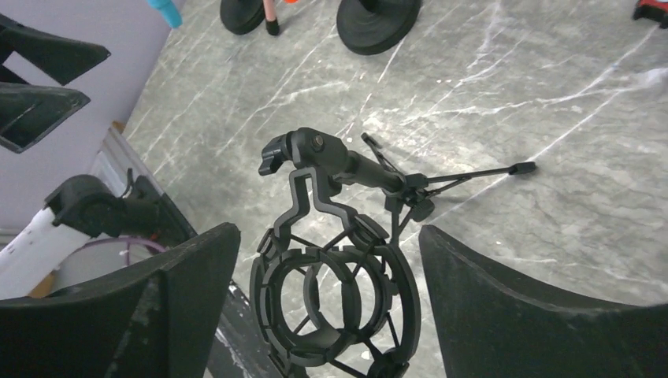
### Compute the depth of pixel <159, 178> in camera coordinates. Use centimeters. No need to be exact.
I'd estimate 62 cm.

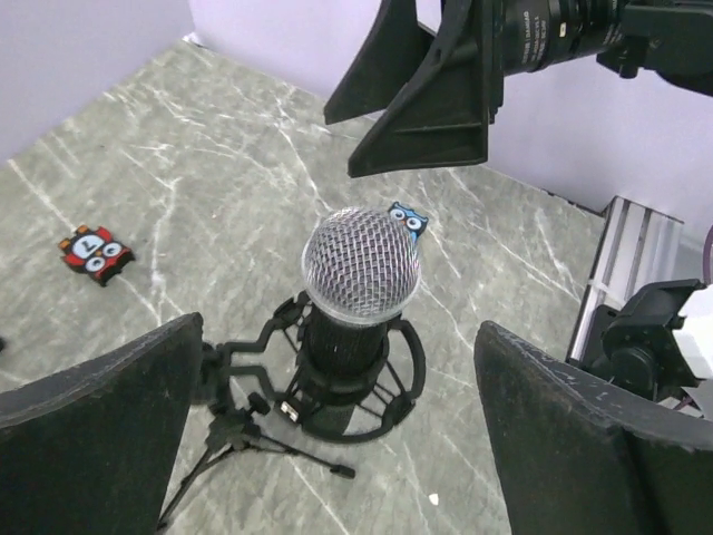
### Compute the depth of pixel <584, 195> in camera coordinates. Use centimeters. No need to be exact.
I'd estimate 68 cm.

